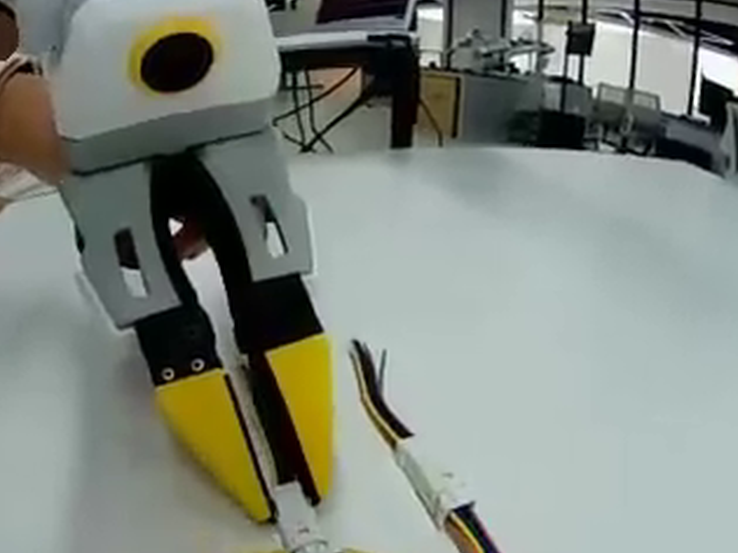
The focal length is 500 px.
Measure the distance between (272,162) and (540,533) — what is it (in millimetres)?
155

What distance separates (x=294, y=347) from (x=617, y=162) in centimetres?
78.4

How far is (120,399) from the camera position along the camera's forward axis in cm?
17.9

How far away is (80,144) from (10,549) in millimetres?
133

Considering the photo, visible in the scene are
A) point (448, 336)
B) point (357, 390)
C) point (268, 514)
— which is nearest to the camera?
point (268, 514)

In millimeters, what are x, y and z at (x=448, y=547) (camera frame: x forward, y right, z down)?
(129, 26, 79)

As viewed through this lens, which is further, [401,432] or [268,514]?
[401,432]

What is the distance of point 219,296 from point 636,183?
59.6 cm

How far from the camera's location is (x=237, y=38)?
0.432 ft

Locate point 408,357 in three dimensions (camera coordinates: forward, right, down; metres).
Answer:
(0.219, 0.018, 0.036)

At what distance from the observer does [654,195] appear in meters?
0.57

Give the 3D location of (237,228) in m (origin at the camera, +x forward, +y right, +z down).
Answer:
(0.160, -0.043, -0.017)

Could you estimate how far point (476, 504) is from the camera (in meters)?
0.14

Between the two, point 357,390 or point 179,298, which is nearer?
point 179,298

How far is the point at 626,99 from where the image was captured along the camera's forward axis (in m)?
4.34

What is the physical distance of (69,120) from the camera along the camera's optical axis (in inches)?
4.91

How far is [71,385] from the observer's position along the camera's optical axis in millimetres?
184

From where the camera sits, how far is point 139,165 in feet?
0.51

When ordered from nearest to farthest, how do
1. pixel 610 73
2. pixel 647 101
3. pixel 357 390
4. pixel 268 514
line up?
pixel 268 514 < pixel 357 390 < pixel 647 101 < pixel 610 73

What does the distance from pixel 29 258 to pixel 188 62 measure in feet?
0.92

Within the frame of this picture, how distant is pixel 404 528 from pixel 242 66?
5.86 inches

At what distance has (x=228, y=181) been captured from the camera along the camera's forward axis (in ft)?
0.54

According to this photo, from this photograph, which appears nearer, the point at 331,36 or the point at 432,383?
the point at 432,383
